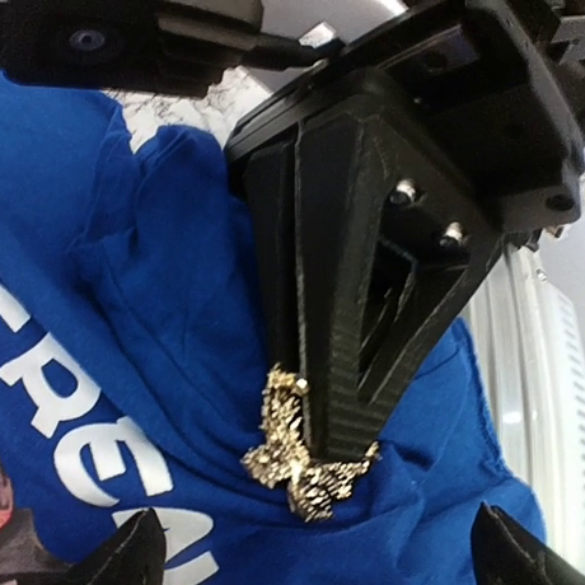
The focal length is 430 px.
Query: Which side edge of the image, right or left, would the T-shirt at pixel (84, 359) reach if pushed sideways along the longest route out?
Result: right
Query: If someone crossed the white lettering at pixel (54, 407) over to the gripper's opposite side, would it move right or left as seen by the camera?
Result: right
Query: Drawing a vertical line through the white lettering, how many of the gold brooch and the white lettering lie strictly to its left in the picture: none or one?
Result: none
